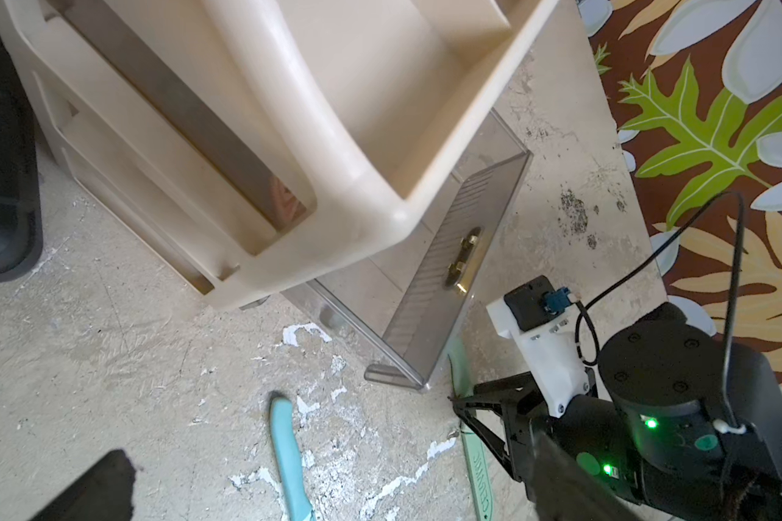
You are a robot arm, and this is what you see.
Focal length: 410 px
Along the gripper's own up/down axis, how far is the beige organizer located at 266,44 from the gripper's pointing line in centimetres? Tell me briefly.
A correction of 8.4 cm up.
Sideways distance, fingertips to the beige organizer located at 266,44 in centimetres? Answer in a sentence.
I'd say 1.5 cm left.
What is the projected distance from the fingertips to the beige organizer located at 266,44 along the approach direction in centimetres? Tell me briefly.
2.9 cm ahead.
